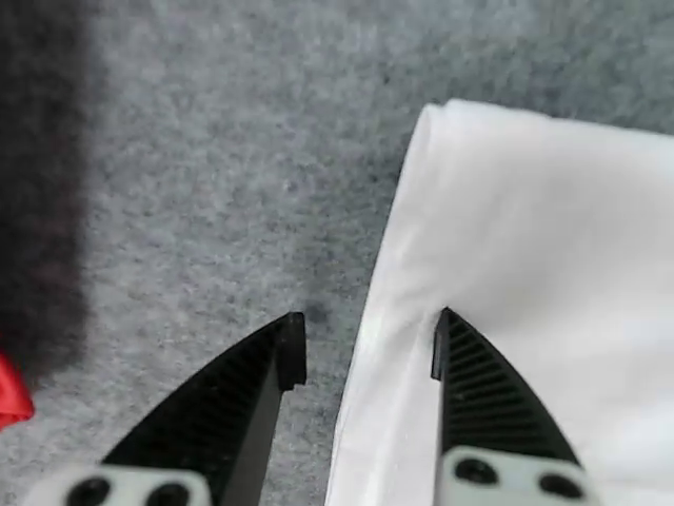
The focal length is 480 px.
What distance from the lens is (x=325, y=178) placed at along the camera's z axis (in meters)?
0.10

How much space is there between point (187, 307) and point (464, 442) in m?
0.07

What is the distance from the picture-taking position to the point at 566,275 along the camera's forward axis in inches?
4.44

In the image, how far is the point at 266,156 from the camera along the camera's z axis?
0.336 ft

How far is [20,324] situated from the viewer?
13.1 centimetres

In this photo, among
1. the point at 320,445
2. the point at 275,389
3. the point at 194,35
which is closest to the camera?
the point at 194,35

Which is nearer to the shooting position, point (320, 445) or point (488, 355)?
point (488, 355)

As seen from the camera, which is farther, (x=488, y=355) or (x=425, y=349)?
(x=425, y=349)

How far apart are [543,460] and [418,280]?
0.05 metres

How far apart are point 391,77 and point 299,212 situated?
1.38 inches

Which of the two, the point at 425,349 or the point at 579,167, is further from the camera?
the point at 425,349

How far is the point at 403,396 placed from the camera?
0.459 ft

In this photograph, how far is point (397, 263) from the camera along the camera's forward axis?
11.6cm

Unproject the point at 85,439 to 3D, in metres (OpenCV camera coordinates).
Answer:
(-0.078, 0.062, 0.157)

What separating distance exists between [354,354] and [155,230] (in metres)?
0.06

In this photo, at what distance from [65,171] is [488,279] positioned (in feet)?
0.33

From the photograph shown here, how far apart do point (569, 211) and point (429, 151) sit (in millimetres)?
35

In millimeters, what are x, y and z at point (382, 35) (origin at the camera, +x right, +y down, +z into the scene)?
(11, -39, 89)

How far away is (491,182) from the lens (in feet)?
0.34

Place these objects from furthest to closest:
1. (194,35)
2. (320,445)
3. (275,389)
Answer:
(320,445), (275,389), (194,35)

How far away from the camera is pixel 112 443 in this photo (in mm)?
157

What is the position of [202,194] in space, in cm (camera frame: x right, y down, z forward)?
(-2.8, -1.2, 10.8)

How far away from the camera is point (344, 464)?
0.520 feet
